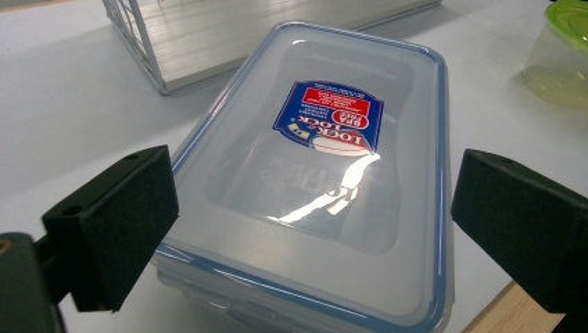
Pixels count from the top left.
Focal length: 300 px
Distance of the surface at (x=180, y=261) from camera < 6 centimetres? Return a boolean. false
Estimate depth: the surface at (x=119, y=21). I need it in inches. Approximately 11.8 inches.
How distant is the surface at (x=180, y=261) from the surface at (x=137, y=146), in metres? Somewhere around 0.145 metres.
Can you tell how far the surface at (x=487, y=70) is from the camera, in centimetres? 32.6 centimetres.
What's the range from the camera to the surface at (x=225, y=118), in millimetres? About 158 millimetres.
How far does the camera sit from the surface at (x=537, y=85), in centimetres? Around 29.6 centimetres.
